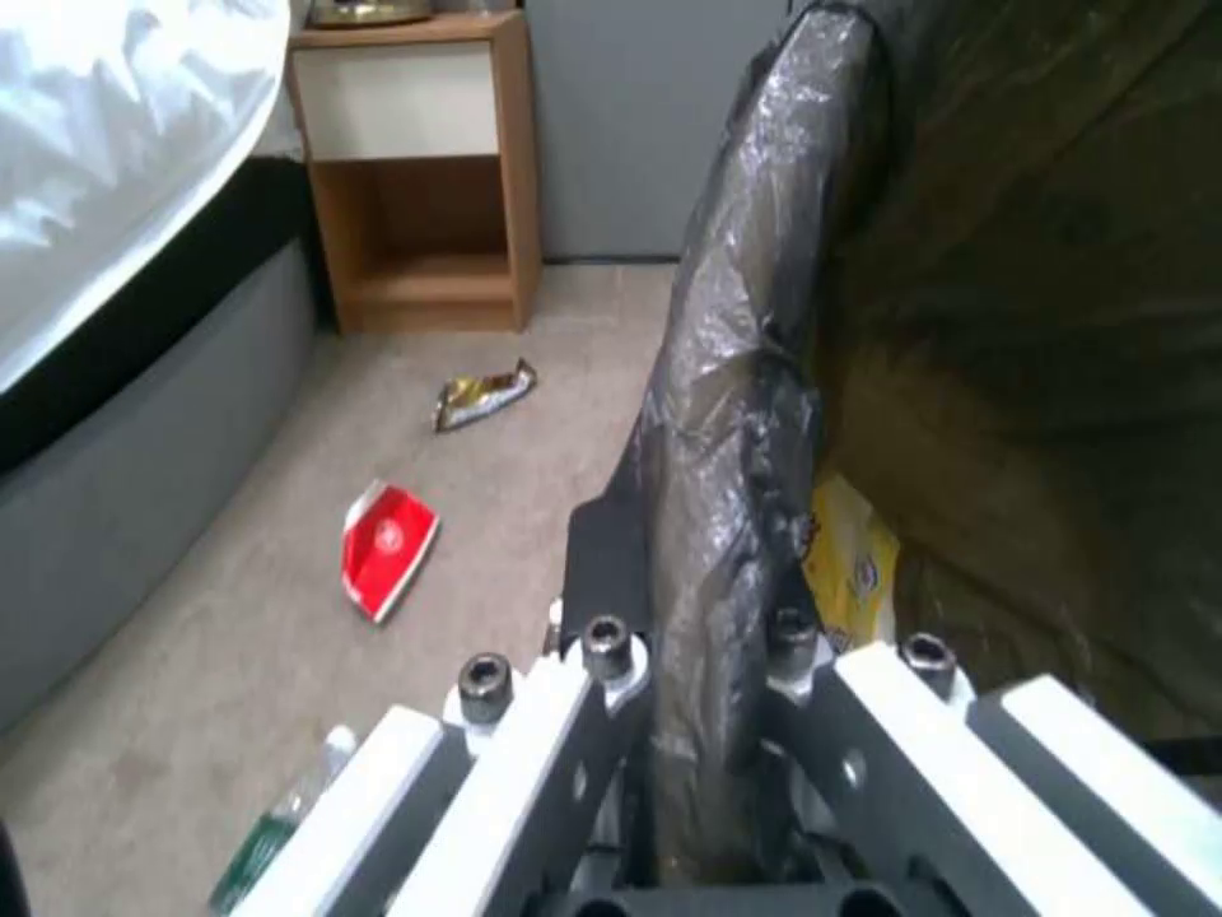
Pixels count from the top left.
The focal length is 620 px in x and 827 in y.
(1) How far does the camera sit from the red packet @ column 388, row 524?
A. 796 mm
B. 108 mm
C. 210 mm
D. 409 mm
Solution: A
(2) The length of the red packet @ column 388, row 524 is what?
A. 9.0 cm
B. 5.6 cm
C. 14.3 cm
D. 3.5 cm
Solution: C
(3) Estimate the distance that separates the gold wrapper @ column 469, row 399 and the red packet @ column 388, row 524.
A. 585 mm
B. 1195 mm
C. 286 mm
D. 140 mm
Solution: C
